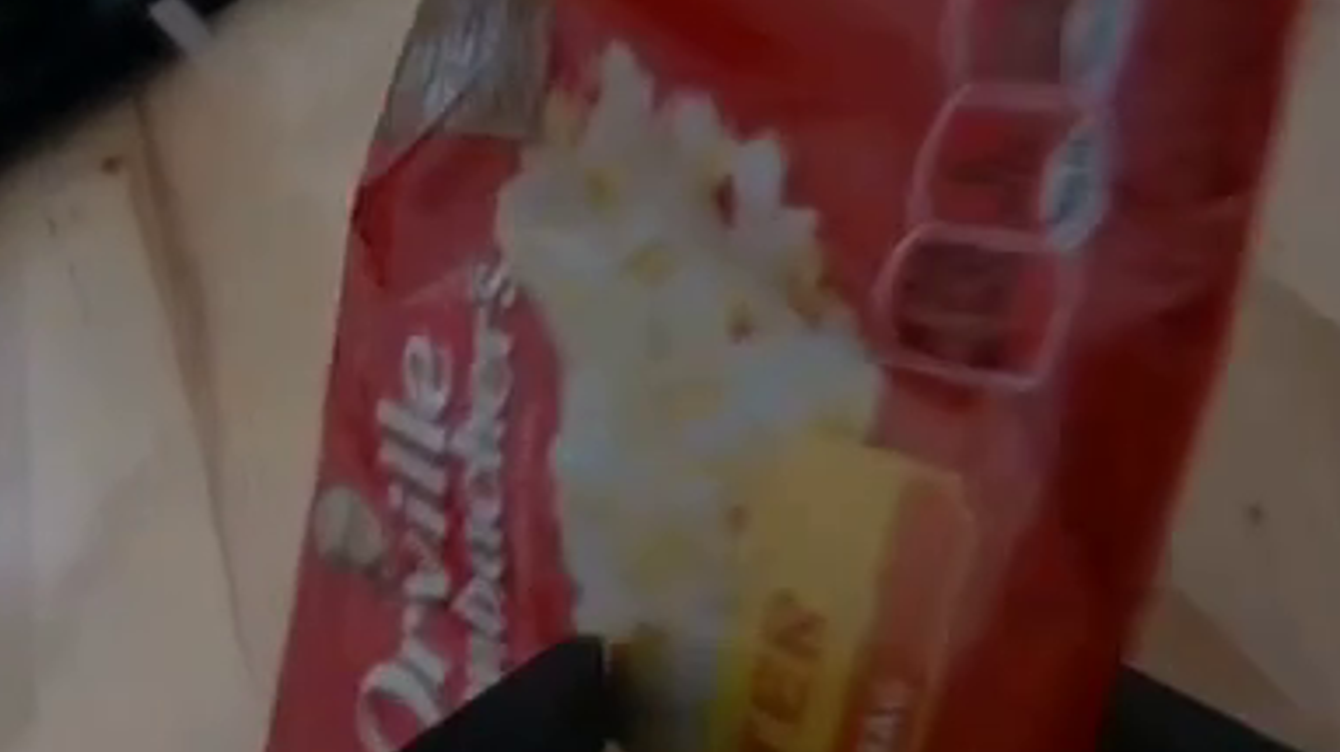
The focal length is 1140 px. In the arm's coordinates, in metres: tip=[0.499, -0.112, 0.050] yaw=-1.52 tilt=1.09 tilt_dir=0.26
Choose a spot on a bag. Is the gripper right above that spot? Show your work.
Bag: pixel (795, 386)
Spot straight below the gripper: (837, 698)
Error right in the image ≈ 0.008 m (as if seen from straight overhead; perspective puts the point's pixel left of the landing spot)
Error up in the image ≈ 0.011 m
Image right, in the arm's axes = (cos(yaw), sin(yaw)) = (cos(-1.52), sin(-1.52)) = (0.051, -0.999)
Image up, in the arm's axes = (-sin(yaw), cos(yaw)) = (0.999, 0.051)
Move = error right × image right + error up × image up = 0.008 × (0.051, -0.999) + 0.011 × (0.999, 0.051) = (0.011, -0.007) m
Goal = tip + move = (0.499, -0.112) + (0.011, -0.007) = (0.510, -0.119) m
Length of the move = √(0.011² + (-0.007)²) = 0.013 m
Lined up (within 0.02 m)? 0.013 < 0.02, so yes
